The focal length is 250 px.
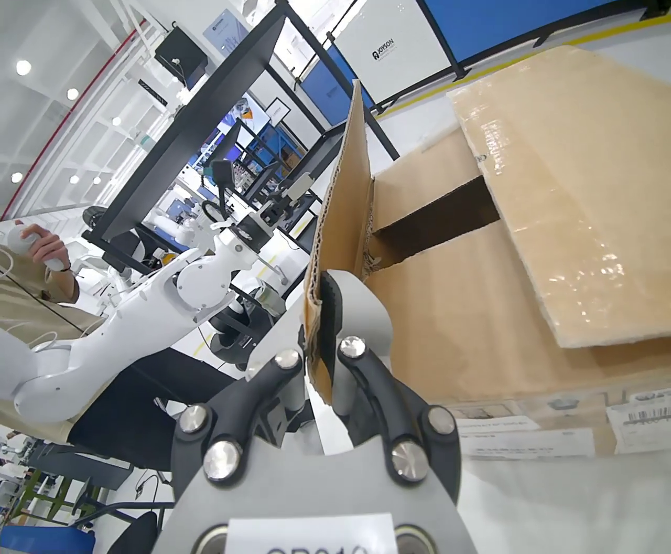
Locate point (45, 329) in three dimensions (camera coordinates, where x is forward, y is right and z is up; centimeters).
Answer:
(58.8, -66.9, -10.2)

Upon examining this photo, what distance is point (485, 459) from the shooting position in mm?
221

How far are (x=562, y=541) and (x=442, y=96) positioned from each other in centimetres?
301.3

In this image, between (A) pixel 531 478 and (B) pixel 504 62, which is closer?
(A) pixel 531 478

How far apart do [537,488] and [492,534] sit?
0.051 m

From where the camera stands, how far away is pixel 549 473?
18.6 centimetres

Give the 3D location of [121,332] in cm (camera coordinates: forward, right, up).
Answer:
(39.4, -31.4, -7.4)

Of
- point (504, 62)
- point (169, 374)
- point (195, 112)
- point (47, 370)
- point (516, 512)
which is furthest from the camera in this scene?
point (504, 62)

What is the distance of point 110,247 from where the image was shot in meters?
0.627

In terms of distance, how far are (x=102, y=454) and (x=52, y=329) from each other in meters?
0.354

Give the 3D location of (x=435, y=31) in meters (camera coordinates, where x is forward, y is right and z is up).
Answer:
(1.999, 1.003, 2.249)

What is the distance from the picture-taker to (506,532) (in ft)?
0.603

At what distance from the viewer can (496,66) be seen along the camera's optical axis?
6.058 feet

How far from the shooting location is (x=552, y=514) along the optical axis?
171 millimetres

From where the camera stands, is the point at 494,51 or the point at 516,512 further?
the point at 494,51

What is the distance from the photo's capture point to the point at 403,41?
2.280m

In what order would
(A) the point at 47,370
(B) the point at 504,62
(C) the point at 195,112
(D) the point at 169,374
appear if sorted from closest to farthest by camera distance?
(A) the point at 47,370 → (C) the point at 195,112 → (D) the point at 169,374 → (B) the point at 504,62

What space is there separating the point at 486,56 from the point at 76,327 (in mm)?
3208

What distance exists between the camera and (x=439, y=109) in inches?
84.25

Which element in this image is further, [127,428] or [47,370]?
[127,428]

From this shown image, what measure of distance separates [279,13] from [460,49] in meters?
2.451

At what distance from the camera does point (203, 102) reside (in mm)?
595

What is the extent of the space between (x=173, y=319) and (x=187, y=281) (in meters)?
0.067
